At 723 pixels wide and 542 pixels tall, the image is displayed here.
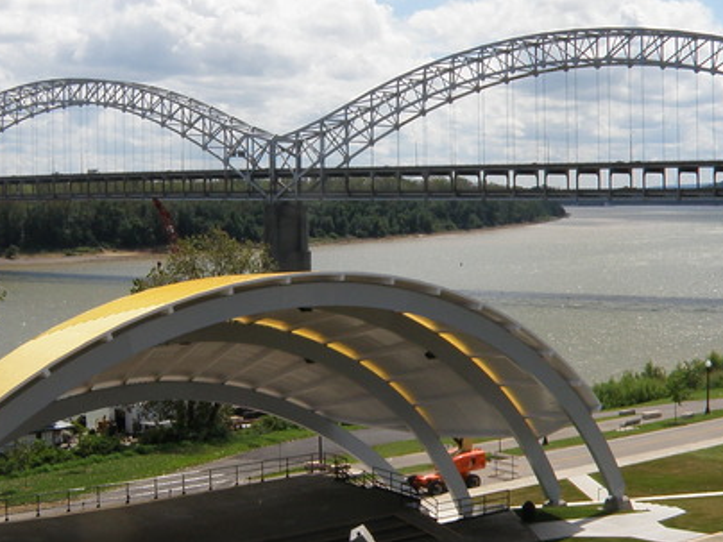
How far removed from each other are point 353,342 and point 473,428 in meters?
4.42

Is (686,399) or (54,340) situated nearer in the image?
(54,340)

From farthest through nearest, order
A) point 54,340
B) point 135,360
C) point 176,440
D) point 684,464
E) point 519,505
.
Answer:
point 176,440, point 684,464, point 519,505, point 135,360, point 54,340

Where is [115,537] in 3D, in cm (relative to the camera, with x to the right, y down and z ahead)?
(-502, 541, 2335)

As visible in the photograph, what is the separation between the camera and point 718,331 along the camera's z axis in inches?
3087

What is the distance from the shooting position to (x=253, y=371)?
26.2 m

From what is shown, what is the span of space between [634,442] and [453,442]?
6.17 metres

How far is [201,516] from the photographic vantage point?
25077mm

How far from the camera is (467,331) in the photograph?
2261cm

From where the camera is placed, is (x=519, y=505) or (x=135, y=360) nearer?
(x=135, y=360)

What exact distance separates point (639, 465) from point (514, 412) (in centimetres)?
916

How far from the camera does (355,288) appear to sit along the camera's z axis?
20819 millimetres

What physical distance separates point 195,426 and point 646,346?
37.0 m

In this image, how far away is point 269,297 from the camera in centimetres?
1971

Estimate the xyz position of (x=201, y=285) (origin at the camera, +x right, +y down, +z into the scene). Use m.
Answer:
(-2.85, 0.25, 20.15)

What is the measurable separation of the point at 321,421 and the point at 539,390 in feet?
18.5

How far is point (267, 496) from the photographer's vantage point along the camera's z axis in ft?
88.6

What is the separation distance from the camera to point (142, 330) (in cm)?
1827

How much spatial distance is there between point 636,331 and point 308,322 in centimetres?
5901

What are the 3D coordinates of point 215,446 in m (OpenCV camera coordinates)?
(-5.32, 6.36, 41.61)

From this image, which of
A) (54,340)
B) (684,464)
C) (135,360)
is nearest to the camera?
(54,340)

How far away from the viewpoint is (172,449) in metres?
41.1
